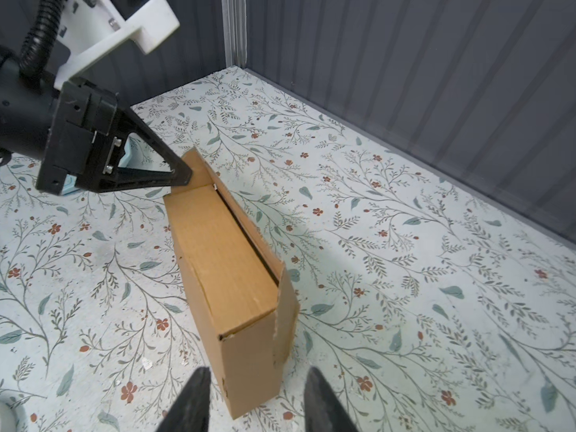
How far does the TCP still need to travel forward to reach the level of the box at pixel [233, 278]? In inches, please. 3.6
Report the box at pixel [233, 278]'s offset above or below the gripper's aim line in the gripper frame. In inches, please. 0.9 down
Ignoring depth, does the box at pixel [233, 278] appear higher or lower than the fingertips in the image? higher
